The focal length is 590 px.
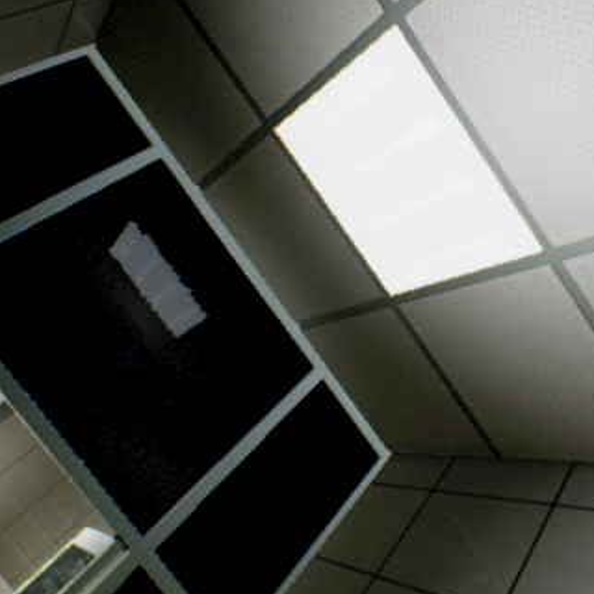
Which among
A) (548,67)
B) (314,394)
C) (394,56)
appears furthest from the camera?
(314,394)

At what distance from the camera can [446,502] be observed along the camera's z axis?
3.11 metres

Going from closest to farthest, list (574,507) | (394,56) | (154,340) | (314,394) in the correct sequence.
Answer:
(394,56)
(574,507)
(154,340)
(314,394)

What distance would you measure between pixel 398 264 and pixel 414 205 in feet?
1.28

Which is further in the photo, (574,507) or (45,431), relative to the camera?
(45,431)

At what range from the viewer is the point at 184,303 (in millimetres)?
3495

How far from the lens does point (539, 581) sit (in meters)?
2.31

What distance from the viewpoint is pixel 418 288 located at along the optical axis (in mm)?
2682

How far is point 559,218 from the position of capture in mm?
1861

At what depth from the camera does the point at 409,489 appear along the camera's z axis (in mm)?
3443

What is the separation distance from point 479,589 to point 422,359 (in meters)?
0.97

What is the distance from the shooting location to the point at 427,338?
2.85 m

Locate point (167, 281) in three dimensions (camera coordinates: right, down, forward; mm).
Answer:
(-669, -116, 3471)

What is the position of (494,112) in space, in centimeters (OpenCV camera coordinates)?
(64, -60, 179)

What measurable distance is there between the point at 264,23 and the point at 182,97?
0.90 m

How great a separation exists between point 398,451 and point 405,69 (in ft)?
8.31

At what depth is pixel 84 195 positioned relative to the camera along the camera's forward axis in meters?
3.31

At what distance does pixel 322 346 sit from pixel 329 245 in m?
0.88

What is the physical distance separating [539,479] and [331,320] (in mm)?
1338

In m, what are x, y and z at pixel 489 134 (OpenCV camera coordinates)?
(0.64, -0.54, 1.86)

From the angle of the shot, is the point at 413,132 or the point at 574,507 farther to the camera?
the point at 574,507

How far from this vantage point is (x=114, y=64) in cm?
339

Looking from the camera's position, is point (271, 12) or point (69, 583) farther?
point (69, 583)
